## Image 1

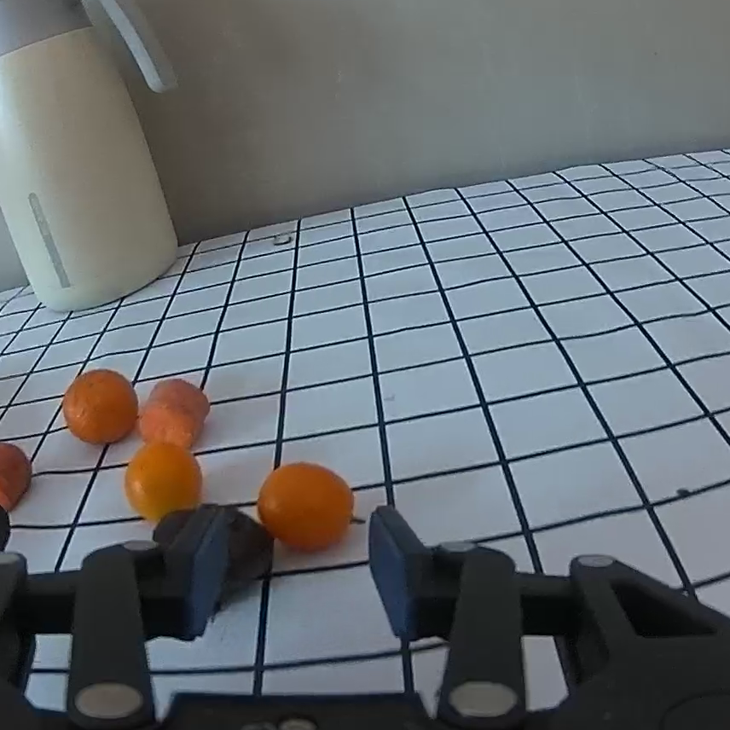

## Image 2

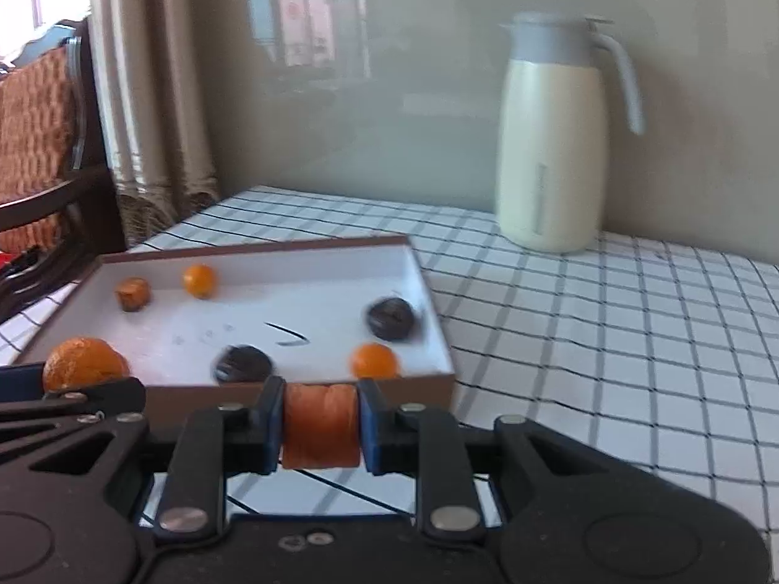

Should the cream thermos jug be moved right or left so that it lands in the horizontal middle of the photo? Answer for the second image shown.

left

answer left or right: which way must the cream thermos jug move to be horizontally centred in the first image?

right

